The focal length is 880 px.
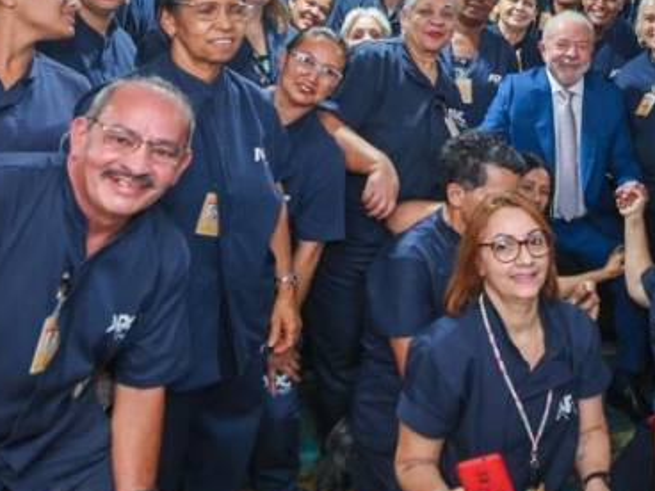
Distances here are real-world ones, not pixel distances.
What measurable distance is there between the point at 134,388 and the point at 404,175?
4.69 ft

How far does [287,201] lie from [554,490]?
1282mm

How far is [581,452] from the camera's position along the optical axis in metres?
2.21

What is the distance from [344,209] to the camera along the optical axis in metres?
3.12

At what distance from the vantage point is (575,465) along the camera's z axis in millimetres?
2421

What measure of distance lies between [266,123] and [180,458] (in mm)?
947

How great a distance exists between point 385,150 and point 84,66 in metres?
1.09

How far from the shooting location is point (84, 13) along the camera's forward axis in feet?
11.1

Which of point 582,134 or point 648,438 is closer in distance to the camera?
point 648,438

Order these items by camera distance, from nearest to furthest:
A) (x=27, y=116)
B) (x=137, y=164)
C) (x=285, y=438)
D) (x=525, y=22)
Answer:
(x=137, y=164)
(x=27, y=116)
(x=285, y=438)
(x=525, y=22)

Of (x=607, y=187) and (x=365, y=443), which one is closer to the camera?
(x=365, y=443)

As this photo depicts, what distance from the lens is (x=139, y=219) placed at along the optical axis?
2131 millimetres

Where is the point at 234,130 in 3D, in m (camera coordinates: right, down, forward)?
(-0.24, -0.32, 2.51)

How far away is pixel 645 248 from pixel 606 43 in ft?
6.36

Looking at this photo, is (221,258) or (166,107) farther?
(221,258)

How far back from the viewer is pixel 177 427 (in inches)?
99.6

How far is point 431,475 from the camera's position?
205cm

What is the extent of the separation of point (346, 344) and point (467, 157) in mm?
1008

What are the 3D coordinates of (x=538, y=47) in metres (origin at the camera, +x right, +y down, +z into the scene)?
(1.03, -0.98, 4.20)

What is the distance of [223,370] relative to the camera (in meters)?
2.61

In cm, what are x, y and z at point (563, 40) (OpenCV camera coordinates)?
(92, -81, 333)

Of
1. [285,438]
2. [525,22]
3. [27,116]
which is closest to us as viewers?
[27,116]

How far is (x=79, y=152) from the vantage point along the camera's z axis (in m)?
2.01
